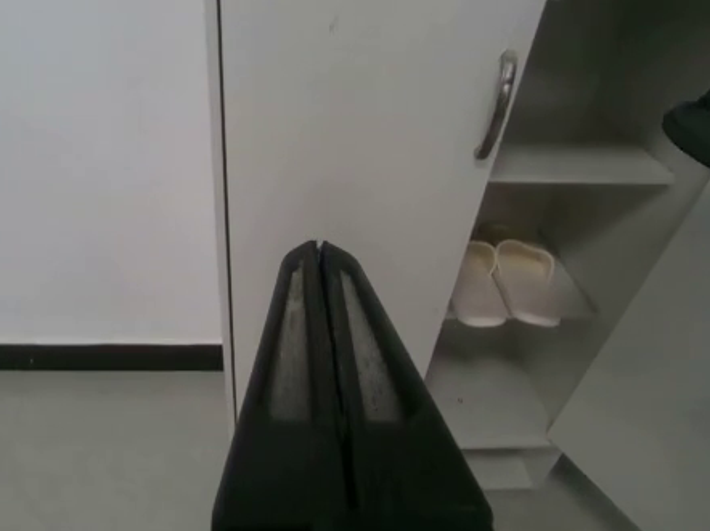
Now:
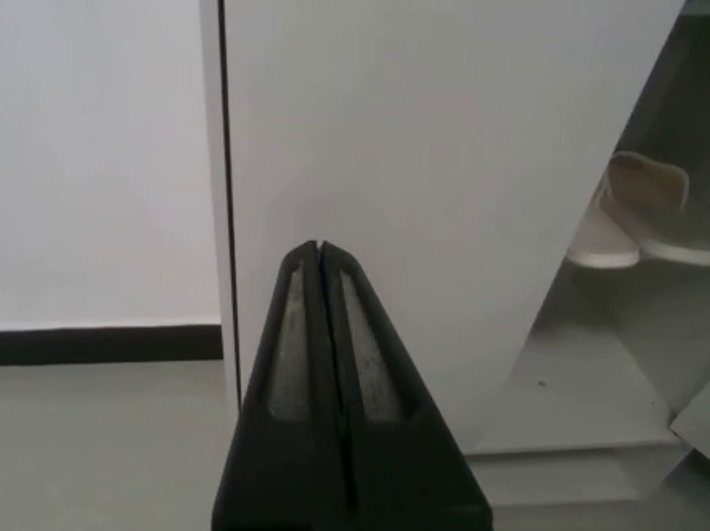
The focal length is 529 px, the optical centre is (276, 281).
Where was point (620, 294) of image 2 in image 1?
[526, 334]
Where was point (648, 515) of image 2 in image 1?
[539, 499]
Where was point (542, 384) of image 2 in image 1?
[460, 400]
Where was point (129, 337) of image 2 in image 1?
[155, 352]
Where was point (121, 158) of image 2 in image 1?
[157, 226]
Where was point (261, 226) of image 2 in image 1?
[253, 307]
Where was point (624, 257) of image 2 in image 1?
[495, 319]
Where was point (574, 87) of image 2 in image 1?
[432, 239]
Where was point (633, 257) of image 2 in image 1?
[502, 319]
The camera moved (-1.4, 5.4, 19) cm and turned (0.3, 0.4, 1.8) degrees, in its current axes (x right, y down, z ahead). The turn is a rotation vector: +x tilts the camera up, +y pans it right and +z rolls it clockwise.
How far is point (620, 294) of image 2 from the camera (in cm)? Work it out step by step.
Match in image 1: (526, 334)
Lens distortion: small
With the camera's turn undone = (526, 334) rotated by (-0.3, -0.4, -1.8) degrees = (523, 329)
Parallax in x = 523 - 620 = -97 px
Pixels from centre = 523 - 276 = 247 px
Depth = (focal length * move right - pixels from centre * move ahead) / parallax = (529 * (-1.4) - 247 * 19) / (-97) = (-740.6 - 4693) / (-97) = -5433.6 / (-97) = 56.0 cm
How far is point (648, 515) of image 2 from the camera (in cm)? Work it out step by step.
Match in image 1: (539, 499)
Lens distortion: small
With the camera's turn undone = (539, 499) rotated by (-0.3, -0.4, -1.8) degrees = (542, 493)
Parallax in x = 542 - 648 = -106 px
Pixels from centre = 542 - 276 = 266 px
Depth = (focal length * move right - pixels from centre * move ahead) / parallax = (529 * (-1.4) - 266 * 19) / (-106) = (-740.6 - 5054) / (-106) = -5794.6 / (-106) = 54.7 cm
